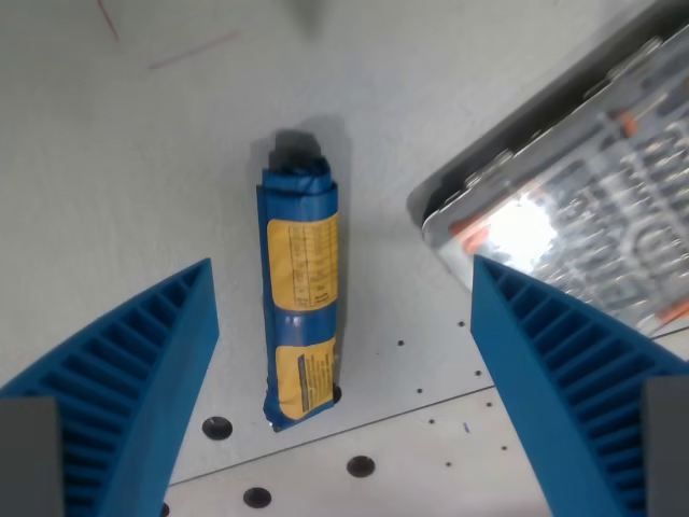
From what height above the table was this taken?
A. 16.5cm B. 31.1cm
B.
